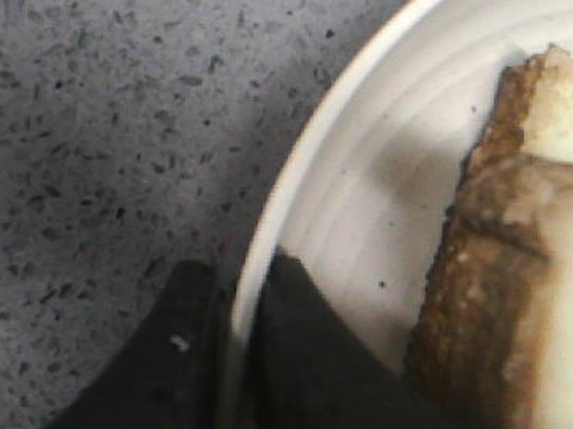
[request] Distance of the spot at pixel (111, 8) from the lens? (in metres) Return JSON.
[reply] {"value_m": 0.127}
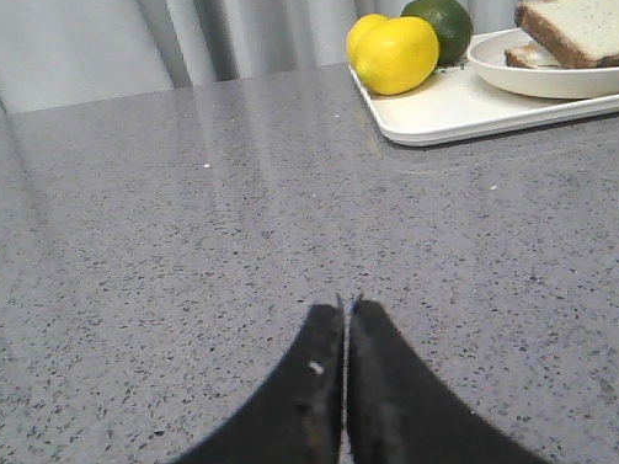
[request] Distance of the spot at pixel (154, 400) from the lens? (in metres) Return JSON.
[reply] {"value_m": 0.232}
